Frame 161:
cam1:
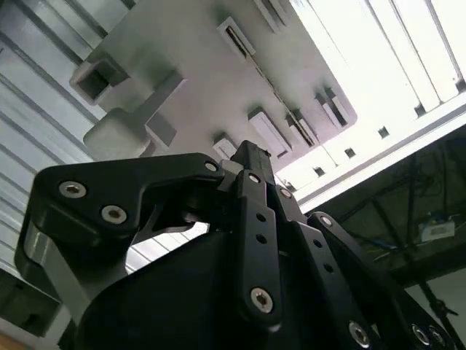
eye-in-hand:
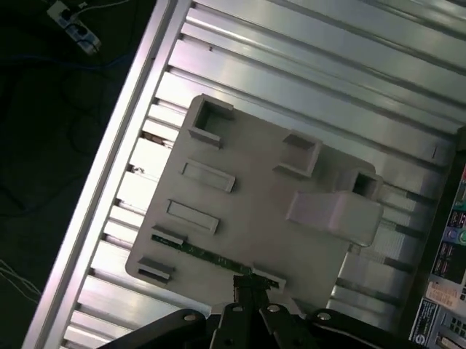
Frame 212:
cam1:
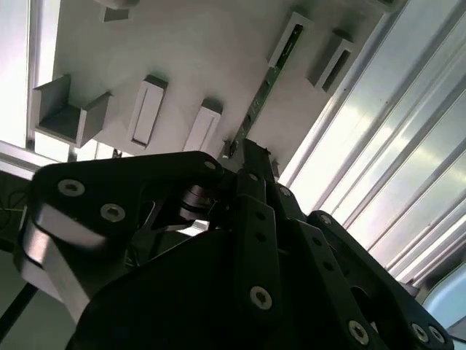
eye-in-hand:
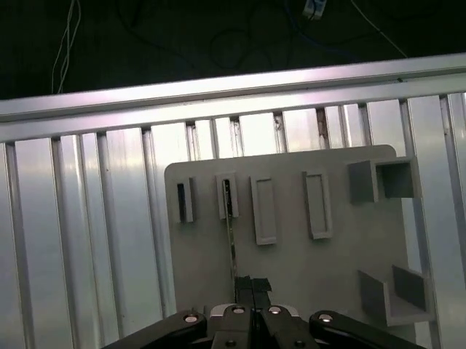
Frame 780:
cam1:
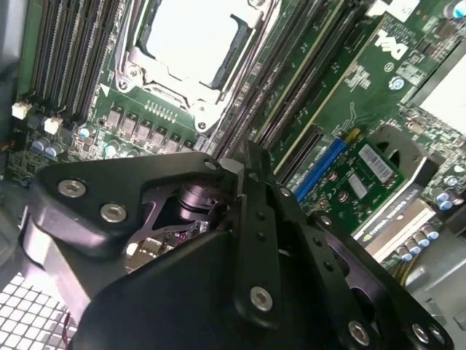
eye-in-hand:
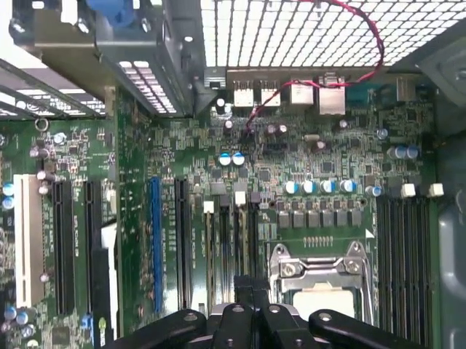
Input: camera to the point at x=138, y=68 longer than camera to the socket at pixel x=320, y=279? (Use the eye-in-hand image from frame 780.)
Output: no
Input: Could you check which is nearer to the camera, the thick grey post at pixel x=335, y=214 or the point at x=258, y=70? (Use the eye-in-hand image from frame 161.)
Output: thick grey post at pixel x=335, y=214
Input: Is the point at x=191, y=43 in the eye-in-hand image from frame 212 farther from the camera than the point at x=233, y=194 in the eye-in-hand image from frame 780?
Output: yes
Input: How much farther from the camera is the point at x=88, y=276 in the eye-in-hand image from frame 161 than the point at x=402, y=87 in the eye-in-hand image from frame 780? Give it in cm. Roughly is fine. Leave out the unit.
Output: 12
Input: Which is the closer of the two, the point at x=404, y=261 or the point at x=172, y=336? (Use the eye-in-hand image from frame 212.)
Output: point at x=172, y=336
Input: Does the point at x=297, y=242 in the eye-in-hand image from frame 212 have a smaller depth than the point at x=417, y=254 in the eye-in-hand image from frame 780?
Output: no
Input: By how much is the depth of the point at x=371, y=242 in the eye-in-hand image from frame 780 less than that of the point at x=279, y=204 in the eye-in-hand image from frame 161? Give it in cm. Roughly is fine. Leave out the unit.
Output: 10
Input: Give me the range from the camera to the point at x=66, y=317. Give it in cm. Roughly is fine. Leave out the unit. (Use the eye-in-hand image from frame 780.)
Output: 20
